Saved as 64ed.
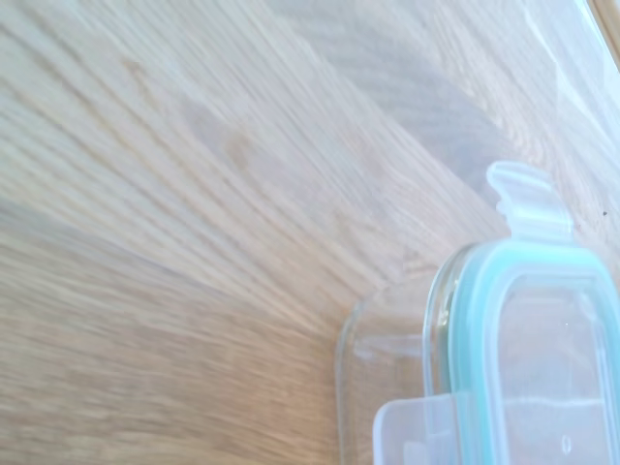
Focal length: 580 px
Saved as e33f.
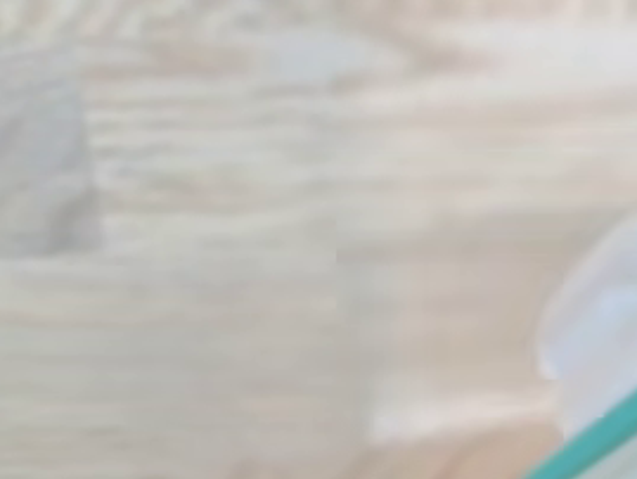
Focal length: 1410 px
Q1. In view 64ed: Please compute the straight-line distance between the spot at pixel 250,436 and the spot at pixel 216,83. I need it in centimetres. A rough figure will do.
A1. 11

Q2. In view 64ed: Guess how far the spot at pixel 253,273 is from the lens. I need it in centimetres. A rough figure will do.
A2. 18

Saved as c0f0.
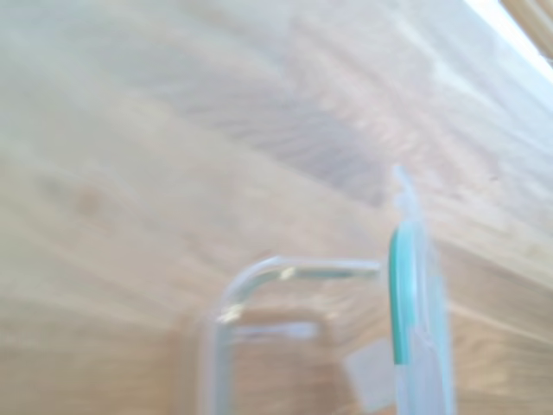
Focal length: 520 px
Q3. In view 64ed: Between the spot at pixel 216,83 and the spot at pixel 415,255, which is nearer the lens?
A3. spot at pixel 216,83

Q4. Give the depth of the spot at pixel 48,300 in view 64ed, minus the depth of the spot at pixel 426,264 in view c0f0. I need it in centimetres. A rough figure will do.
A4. -24

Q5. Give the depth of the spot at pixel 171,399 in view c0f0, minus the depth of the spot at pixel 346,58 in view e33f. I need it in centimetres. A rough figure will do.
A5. -11

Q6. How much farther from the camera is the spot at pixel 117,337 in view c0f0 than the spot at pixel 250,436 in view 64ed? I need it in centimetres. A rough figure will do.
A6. 6

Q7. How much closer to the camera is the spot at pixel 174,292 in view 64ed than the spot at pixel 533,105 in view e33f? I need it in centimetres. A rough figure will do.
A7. 19

